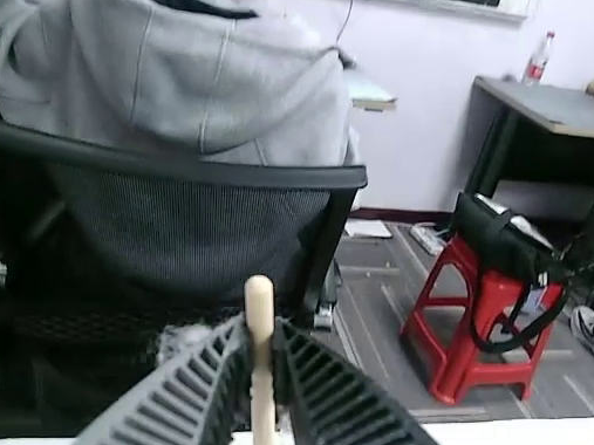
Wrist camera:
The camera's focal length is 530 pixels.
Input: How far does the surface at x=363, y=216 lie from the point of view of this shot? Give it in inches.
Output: It's about 94.6 in away.
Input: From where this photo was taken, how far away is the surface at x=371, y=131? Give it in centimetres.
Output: About 225.4 cm.
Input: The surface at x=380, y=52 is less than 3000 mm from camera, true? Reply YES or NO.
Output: YES
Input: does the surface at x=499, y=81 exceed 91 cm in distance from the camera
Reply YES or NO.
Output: YES
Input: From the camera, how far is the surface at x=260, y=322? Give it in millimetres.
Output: Approximately 123 mm.
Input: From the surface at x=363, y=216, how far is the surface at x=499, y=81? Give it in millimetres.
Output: 767 mm
